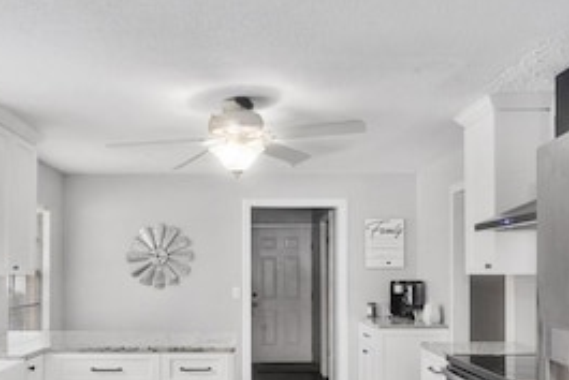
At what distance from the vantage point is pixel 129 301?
20.5ft

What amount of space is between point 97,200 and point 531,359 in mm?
4487

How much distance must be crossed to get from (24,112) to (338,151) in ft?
8.11

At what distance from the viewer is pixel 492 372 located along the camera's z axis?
285 cm

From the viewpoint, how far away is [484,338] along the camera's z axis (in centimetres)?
487

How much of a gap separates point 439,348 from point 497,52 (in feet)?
5.86

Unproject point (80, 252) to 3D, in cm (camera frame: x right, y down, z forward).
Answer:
(-209, 65, 629)

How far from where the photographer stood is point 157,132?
446cm

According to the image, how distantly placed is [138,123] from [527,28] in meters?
2.43

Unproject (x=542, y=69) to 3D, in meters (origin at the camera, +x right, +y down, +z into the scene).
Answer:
(1.24, -0.56, 3.27)

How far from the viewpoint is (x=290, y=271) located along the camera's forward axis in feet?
28.8

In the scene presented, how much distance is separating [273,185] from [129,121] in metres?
2.52

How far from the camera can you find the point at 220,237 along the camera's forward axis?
6377 millimetres

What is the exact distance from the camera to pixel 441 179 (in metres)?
6.01

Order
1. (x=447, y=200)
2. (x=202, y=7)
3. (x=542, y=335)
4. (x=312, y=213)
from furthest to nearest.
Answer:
(x=312, y=213), (x=447, y=200), (x=202, y=7), (x=542, y=335)

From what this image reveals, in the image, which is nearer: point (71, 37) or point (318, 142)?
point (71, 37)

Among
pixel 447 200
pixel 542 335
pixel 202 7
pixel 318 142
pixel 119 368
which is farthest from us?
pixel 447 200

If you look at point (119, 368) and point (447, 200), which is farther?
point (447, 200)

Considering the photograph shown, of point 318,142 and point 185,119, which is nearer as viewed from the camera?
point 185,119

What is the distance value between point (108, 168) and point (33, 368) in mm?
2771

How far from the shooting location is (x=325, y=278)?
7916 millimetres

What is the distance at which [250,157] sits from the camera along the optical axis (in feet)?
11.9

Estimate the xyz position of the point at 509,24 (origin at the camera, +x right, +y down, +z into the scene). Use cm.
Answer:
(88, -64, 268)
